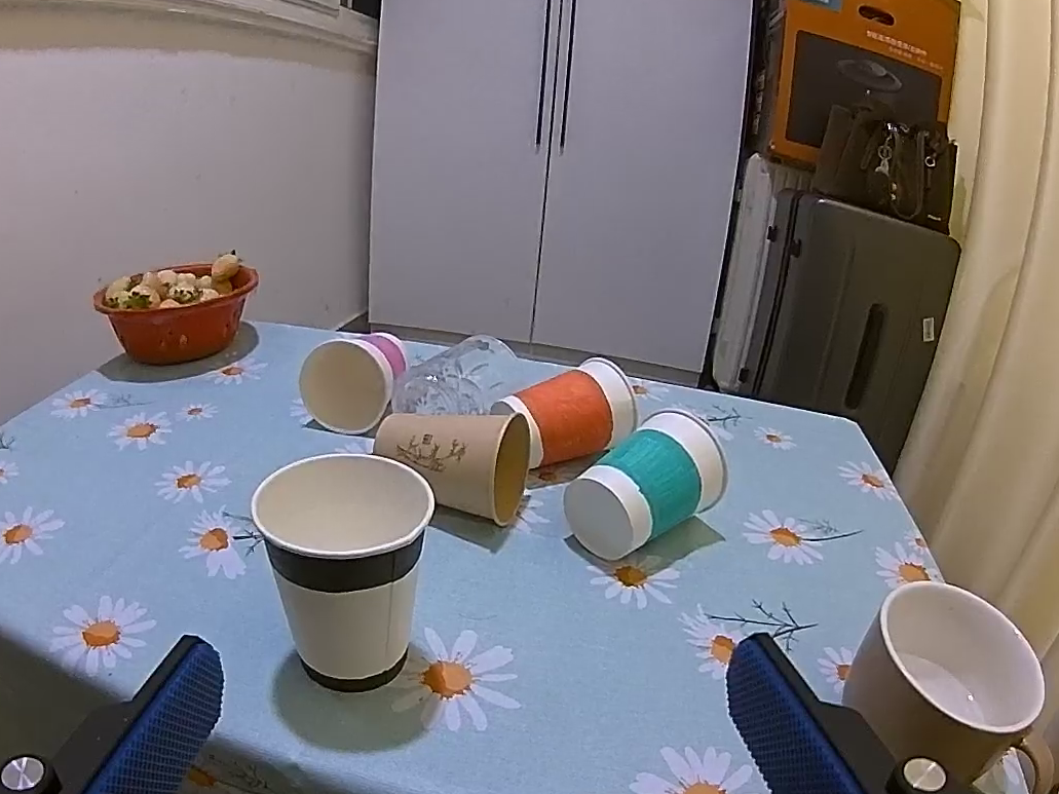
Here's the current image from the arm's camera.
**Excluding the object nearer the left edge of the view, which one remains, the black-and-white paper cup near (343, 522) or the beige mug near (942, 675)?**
The beige mug.

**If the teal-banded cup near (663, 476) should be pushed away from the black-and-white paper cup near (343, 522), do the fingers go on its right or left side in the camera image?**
Left.

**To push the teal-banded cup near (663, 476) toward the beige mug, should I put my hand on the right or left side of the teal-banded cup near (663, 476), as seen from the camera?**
Left.

